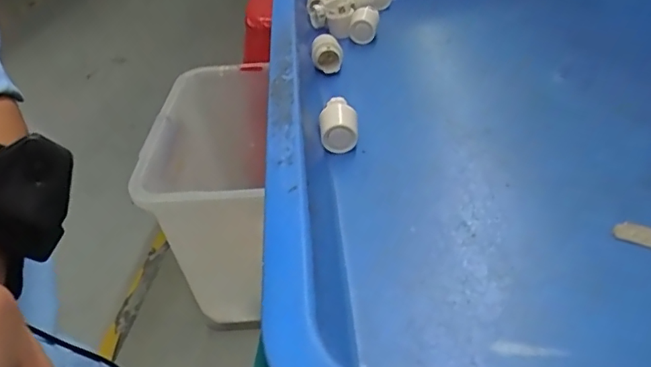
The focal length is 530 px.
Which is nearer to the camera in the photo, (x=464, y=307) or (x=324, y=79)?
(x=464, y=307)

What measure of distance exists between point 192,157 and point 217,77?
20.0cm

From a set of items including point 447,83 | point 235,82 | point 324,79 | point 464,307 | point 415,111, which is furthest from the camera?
point 235,82

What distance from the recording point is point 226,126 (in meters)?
1.28

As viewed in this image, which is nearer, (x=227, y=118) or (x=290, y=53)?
(x=290, y=53)

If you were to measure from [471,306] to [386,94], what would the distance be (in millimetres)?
656

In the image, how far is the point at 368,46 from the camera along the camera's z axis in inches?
15.77

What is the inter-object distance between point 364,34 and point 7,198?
0.28 meters

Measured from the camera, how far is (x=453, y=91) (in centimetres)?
68.9

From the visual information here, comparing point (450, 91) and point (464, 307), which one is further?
point (450, 91)

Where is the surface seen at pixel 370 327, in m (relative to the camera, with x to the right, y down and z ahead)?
(0.017, 0.053, 0.196)

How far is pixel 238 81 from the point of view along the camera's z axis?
4.115 ft

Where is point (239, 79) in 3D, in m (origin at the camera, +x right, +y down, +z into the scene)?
(-0.205, -0.248, 1.252)

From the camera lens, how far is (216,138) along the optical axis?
1281 mm

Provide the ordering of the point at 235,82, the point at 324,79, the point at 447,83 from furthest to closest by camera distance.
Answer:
the point at 235,82 → the point at 447,83 → the point at 324,79

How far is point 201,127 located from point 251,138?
0.417 feet

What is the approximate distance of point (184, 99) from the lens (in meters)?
1.26

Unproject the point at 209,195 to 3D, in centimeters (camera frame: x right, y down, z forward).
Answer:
(-19.0, 2.0, 86.3)

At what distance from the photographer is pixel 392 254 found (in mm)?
224

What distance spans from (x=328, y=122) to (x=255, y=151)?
974mm

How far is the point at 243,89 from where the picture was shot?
1.26 m

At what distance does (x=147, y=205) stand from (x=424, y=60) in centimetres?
51.5

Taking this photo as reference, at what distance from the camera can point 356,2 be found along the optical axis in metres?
0.42
